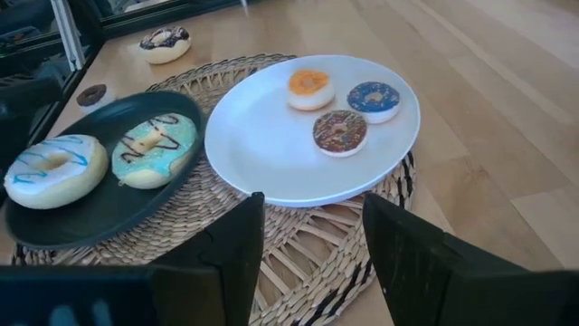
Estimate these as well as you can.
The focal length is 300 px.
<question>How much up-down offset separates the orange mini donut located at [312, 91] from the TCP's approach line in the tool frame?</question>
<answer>1.8 centimetres up</answer>
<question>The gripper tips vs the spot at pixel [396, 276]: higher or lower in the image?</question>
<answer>higher</answer>
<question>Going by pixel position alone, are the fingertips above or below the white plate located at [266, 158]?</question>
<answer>below</answer>
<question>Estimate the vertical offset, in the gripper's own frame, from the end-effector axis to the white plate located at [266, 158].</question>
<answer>3.7 centimetres down</answer>
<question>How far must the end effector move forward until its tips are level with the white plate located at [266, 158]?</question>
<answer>16.1 centimetres</answer>
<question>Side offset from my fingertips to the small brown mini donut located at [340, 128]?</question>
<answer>3.3 centimetres right</answer>
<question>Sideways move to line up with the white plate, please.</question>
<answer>3.3 centimetres left</answer>
